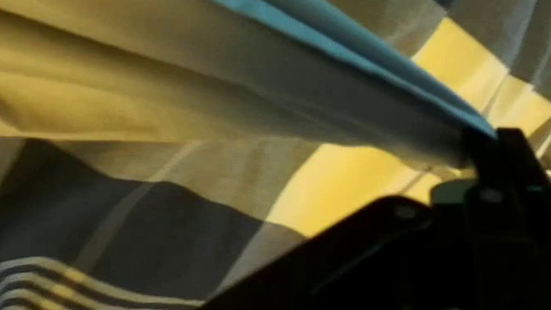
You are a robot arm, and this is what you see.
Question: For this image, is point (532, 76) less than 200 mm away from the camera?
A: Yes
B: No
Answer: B

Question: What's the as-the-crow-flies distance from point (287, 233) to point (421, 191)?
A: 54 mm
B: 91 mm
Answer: B

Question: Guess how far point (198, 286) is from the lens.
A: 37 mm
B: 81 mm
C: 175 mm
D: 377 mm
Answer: D

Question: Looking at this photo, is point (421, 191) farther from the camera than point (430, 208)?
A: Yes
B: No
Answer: A

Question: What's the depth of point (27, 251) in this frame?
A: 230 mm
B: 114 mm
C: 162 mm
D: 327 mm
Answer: D

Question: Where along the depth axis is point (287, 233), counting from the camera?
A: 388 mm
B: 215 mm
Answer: A

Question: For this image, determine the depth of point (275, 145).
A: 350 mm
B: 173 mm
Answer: A

